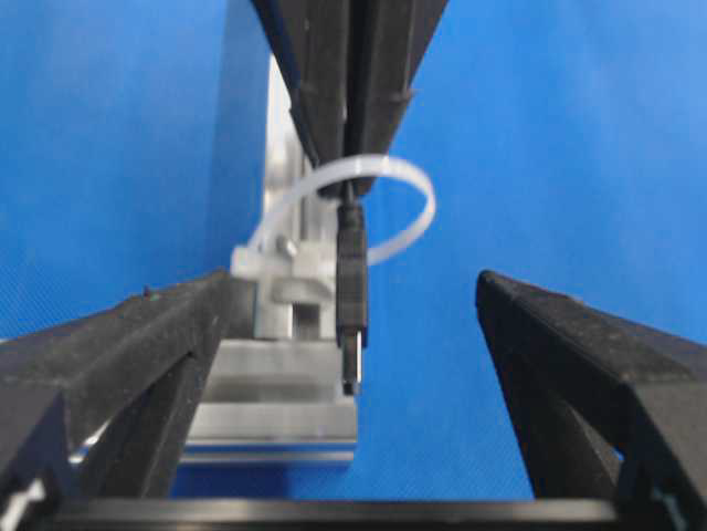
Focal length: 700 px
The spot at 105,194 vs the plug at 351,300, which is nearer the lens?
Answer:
The plug at 351,300.
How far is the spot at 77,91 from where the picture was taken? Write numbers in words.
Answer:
Two hundred eighty-five millimetres.
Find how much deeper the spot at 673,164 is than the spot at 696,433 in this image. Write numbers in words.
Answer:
Two hundred eleven millimetres.
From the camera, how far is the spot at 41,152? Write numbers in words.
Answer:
Two hundred sixty-eight millimetres.
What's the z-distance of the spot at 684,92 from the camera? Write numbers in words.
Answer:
Three hundred seven millimetres.
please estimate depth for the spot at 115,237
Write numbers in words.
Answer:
Two hundred fifty-one millimetres.
